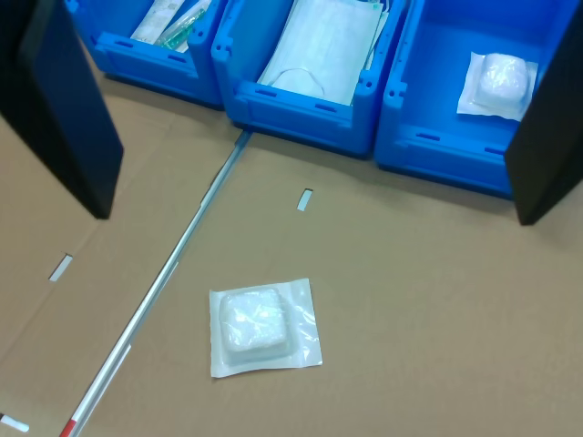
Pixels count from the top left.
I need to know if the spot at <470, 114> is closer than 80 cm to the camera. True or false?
true
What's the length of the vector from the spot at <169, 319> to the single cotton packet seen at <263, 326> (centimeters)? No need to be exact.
8
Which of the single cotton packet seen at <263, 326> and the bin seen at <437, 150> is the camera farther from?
bin
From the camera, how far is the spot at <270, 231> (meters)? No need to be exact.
0.51
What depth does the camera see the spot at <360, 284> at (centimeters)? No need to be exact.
48
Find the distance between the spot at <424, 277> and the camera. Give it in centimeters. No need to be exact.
49
